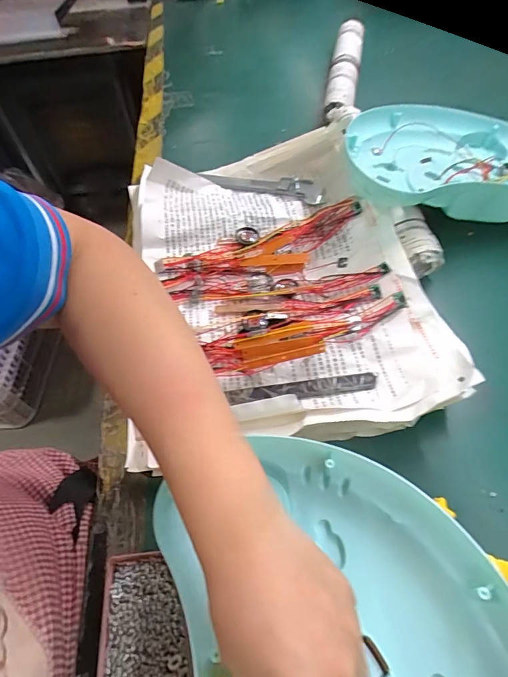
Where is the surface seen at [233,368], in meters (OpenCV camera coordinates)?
(-0.021, 0.029, 0.394)

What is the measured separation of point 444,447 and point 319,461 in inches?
5.55

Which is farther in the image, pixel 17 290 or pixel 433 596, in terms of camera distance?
pixel 433 596

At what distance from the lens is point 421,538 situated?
0.265 m

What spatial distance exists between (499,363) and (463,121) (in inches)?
13.07

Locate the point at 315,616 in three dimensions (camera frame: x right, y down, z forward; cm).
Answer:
(3.0, 13.4, 19.4)

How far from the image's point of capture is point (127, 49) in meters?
0.912

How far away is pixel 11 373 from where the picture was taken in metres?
1.098

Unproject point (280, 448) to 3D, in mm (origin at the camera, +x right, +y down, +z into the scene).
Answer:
(19, 81, 296)

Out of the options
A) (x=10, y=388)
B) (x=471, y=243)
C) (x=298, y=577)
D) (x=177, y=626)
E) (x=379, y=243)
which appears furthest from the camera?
(x=10, y=388)

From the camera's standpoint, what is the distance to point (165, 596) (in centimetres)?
29.9

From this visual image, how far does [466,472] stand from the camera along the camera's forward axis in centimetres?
34.6

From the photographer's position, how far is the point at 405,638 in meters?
0.249

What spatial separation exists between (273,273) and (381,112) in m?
0.265

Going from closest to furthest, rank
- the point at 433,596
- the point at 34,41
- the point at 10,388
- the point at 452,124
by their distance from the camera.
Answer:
the point at 433,596
the point at 452,124
the point at 34,41
the point at 10,388

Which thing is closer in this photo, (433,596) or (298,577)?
(298,577)

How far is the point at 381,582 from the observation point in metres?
0.267

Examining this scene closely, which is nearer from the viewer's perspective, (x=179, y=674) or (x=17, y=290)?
(x=17, y=290)

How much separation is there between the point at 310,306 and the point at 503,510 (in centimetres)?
24.4

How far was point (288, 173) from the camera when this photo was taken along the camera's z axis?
531 mm

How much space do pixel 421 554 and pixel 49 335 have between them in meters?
1.060

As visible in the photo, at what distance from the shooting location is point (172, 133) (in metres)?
0.739

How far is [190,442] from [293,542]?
0.245 feet
